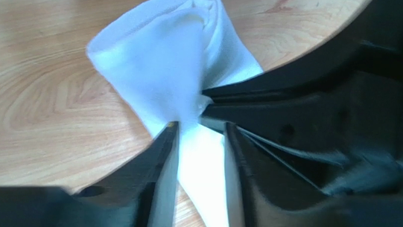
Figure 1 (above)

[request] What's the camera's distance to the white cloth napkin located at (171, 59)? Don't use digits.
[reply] Fifteen centimetres.
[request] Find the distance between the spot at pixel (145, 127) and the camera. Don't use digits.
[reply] Twenty centimetres.
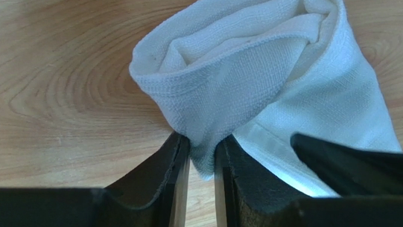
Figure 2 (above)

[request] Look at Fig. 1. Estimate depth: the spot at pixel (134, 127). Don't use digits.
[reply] Nineteen centimetres.
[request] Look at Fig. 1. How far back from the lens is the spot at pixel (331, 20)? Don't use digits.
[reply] Twenty-five centimetres.
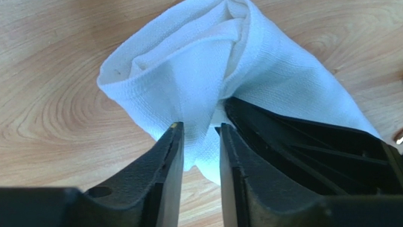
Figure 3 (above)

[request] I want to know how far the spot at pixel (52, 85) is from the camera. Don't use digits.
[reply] Fifteen centimetres.
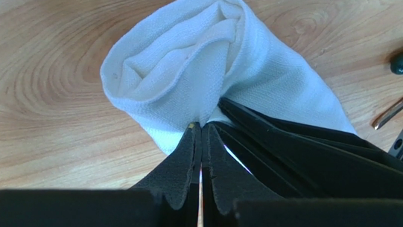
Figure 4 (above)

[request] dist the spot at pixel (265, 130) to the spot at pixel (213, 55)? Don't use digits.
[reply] Four centimetres.
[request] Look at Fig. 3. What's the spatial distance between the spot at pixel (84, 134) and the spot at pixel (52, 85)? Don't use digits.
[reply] Three centimetres.
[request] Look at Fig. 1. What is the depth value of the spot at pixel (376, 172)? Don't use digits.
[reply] Nine centimetres.
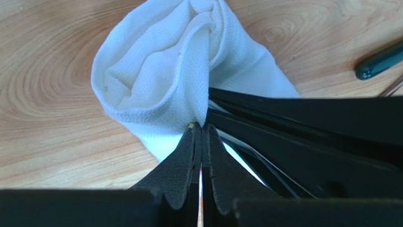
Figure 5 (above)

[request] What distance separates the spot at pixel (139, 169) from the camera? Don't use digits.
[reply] Twenty-one centimetres.
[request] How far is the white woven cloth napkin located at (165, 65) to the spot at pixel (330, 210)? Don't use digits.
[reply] Eleven centimetres.
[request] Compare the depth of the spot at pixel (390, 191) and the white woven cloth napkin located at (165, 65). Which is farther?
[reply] The white woven cloth napkin located at (165, 65).
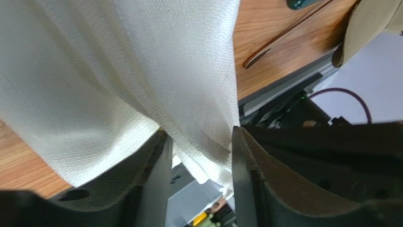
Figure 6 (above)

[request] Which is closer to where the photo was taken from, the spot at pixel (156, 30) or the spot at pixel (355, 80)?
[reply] The spot at pixel (156, 30).
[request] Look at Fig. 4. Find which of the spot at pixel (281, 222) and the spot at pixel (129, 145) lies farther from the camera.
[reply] The spot at pixel (129, 145).
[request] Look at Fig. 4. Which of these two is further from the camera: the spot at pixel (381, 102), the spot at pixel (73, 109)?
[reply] The spot at pixel (381, 102).
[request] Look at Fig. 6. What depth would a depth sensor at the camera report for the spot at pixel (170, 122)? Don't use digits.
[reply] Twelve centimetres.
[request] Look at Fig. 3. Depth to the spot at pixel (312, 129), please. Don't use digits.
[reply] Sixteen centimetres.
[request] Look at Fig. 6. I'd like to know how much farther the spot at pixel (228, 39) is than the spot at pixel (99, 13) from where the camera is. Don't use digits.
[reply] Five centimetres.
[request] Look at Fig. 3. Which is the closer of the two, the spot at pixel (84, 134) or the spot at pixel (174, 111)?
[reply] The spot at pixel (174, 111).
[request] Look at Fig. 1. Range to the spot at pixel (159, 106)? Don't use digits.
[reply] Fifteen centimetres.
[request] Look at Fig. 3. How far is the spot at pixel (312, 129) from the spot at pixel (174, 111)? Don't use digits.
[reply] Seven centimetres.
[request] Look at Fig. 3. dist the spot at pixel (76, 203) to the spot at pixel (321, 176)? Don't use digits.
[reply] Twelve centimetres.
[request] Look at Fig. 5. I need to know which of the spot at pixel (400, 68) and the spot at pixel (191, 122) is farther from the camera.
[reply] The spot at pixel (400, 68).
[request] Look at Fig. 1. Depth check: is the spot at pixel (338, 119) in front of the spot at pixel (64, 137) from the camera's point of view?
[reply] Yes.
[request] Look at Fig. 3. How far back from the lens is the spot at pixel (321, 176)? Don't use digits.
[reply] Thirteen centimetres.
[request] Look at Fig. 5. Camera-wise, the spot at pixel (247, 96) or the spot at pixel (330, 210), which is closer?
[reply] The spot at pixel (330, 210).
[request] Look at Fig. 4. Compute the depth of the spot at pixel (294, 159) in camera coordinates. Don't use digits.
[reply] Thirteen centimetres.
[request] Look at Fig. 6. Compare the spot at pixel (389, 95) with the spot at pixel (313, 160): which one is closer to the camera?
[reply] The spot at pixel (313, 160).
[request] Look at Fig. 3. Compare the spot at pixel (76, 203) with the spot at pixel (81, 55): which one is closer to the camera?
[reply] The spot at pixel (76, 203).
